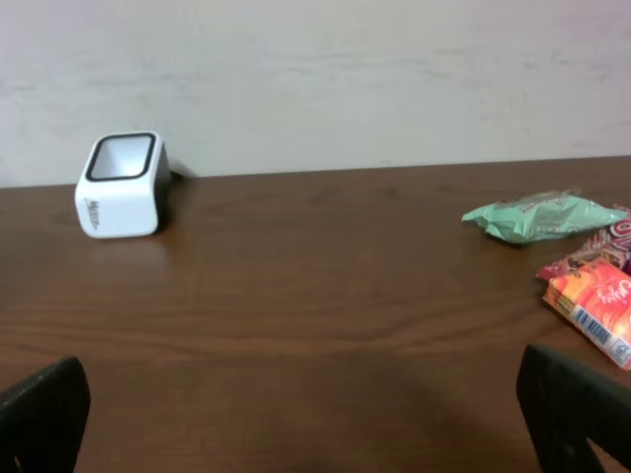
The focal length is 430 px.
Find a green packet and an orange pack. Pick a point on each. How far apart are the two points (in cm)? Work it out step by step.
Green packet: pixel (548, 216), depth ≈ 40.4 cm
Orange pack: pixel (630, 322), depth ≈ 29.0 cm
Offset in the image plane ≈ 7.9 cm
Depth offset = 40.4 - 29.0 = 11.4 cm
Distance = √(offset in the image plane² + depth offset²) = √(7.9² + 11.4²) = 13.9 cm
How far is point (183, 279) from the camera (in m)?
0.413
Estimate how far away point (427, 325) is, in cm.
33.9
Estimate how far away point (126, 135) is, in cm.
52.2
